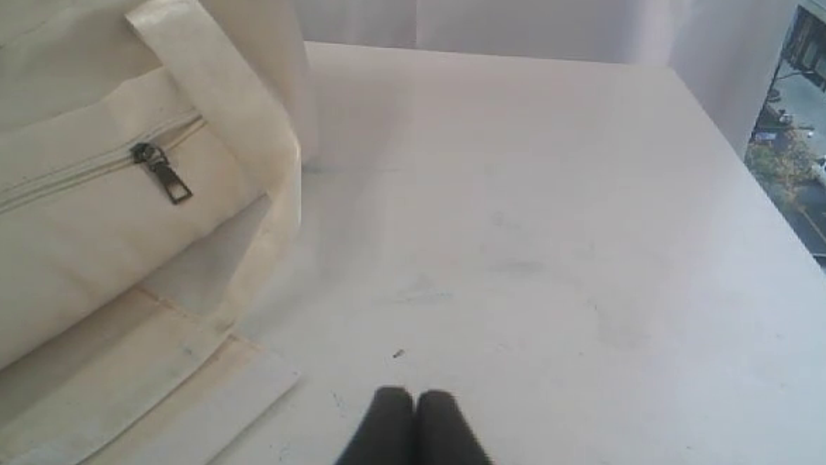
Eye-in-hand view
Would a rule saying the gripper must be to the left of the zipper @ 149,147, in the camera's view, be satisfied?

no

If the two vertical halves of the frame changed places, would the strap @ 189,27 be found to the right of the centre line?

yes

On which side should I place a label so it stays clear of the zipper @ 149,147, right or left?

right

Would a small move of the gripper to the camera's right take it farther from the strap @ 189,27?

yes

